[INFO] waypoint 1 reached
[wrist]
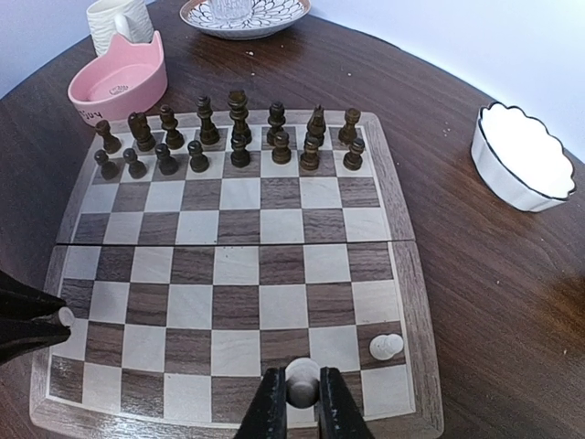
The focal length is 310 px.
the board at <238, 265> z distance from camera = 205 millimetres
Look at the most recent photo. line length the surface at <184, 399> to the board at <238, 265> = 96 millimetres
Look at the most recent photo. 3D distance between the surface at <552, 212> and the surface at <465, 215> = 140 millimetres
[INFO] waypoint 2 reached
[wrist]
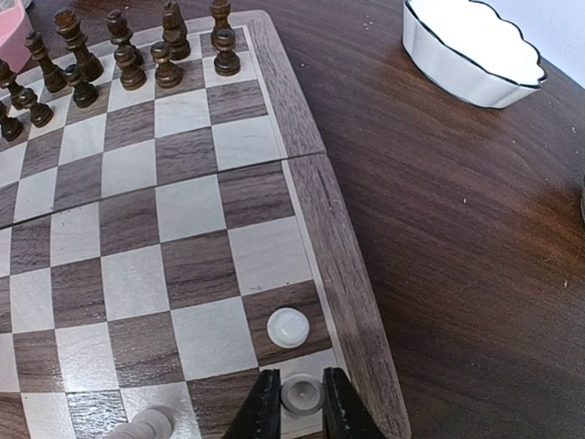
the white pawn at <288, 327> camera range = 112 millimetres
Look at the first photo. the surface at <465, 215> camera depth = 268 millimetres
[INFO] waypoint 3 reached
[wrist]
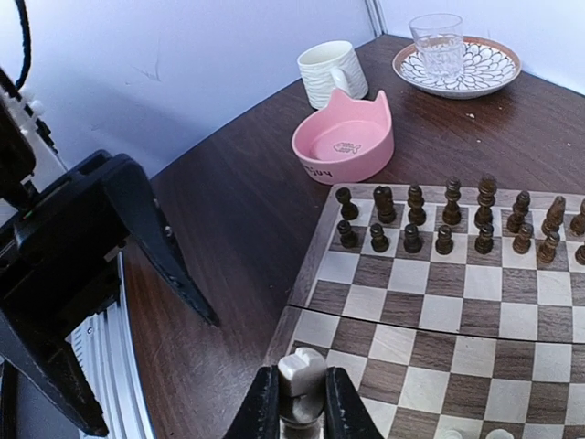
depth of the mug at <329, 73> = 421 millimetres
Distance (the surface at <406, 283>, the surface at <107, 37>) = 606 millimetres
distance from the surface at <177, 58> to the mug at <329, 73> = 310 millimetres
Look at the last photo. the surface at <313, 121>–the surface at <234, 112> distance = 287 millimetres
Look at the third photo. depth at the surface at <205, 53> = 537 millimetres
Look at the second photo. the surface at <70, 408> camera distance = 93 millimetres
